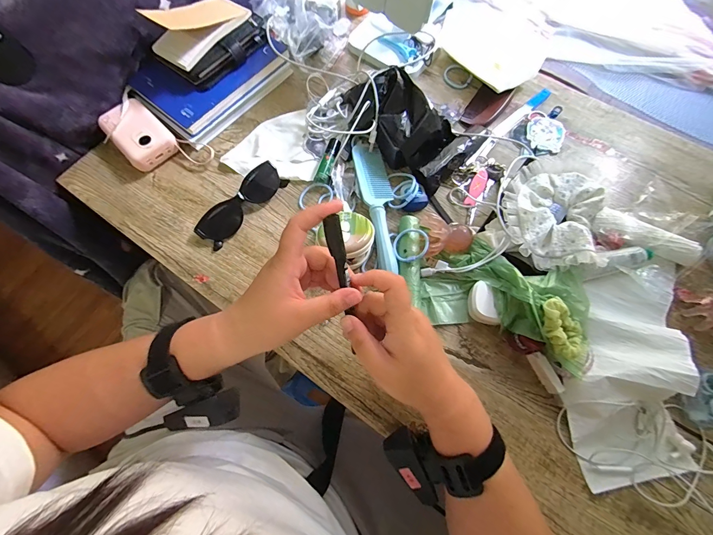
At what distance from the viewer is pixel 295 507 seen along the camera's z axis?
0.312m

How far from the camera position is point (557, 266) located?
1.284ft

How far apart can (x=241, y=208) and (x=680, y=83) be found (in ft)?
3.389

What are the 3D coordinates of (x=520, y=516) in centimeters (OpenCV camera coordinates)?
(14.0, 21.2, 28.1)

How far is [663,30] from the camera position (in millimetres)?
742

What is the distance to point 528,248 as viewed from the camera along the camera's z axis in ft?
1.308

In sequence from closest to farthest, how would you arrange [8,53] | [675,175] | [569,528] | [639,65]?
[569,528], [8,53], [675,175], [639,65]

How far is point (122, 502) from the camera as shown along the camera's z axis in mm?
200

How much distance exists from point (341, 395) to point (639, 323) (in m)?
0.359

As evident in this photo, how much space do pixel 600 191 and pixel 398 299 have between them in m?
0.313

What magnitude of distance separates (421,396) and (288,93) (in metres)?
0.501

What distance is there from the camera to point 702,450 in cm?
36.0

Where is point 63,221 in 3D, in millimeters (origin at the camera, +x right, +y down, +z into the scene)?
(-436, -68, 492)

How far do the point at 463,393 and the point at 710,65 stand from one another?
1000 mm

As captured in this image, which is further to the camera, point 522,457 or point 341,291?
point 522,457

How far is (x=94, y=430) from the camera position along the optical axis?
29.5 centimetres

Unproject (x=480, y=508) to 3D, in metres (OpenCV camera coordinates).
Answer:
(0.107, 0.208, 0.286)

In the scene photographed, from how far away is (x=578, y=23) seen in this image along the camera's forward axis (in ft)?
2.505

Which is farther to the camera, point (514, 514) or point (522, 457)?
point (522, 457)

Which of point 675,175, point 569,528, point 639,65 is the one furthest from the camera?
point 639,65

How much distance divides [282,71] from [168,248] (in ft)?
1.095

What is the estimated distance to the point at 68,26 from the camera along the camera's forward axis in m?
0.411

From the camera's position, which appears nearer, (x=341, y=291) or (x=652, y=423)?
(x=341, y=291)
